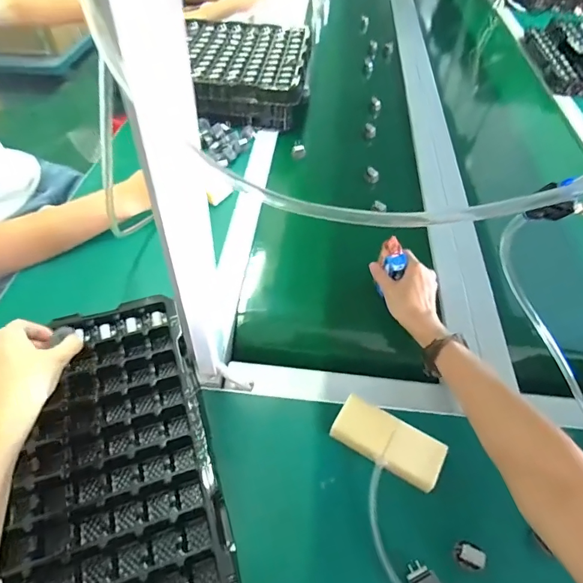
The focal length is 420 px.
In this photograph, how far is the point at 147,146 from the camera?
0.29 m

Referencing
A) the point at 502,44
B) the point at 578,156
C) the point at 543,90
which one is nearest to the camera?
the point at 578,156

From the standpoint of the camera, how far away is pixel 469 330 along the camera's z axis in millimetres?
600

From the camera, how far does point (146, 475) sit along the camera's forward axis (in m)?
0.45

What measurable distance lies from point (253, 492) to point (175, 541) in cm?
8.7

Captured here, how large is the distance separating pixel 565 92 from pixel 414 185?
64.2 centimetres

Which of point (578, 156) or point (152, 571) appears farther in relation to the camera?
point (578, 156)

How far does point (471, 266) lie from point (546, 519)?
1.325 ft

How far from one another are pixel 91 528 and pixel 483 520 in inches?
15.75

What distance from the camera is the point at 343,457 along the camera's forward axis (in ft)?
1.54

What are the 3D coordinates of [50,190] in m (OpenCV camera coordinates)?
(-0.508, -0.212, 0.883)

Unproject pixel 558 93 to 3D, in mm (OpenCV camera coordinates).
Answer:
(704, -521, 1107)

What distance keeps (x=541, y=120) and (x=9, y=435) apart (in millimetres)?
1340

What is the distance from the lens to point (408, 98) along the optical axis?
3.465 ft

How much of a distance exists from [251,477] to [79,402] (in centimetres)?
22.2

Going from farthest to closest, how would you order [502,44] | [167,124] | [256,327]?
[502,44] → [256,327] → [167,124]

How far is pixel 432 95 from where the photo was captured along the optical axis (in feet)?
3.48

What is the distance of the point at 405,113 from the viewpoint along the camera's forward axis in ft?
3.30

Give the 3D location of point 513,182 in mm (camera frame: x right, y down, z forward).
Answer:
(693, -341, 1314)

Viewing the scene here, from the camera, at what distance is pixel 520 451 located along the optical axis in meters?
0.36

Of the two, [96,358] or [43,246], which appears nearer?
[96,358]

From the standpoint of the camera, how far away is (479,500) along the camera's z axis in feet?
1.47

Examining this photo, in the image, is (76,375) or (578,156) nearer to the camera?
(76,375)
